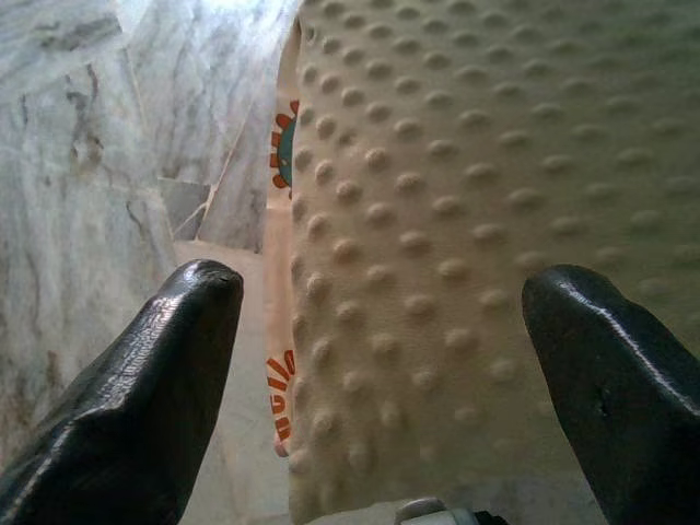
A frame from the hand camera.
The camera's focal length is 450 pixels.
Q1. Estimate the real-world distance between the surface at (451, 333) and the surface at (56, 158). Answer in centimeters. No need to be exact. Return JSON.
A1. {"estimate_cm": 88}

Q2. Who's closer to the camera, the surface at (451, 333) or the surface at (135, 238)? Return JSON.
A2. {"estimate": "surface at (451, 333)"}

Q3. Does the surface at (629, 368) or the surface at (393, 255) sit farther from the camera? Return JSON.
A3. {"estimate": "surface at (393, 255)"}

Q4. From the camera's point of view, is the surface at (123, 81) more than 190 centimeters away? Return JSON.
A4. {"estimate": false}

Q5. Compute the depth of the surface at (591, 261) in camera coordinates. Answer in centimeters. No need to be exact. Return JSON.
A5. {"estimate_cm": 15}

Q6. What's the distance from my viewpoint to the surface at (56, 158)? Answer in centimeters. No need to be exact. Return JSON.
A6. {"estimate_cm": 79}

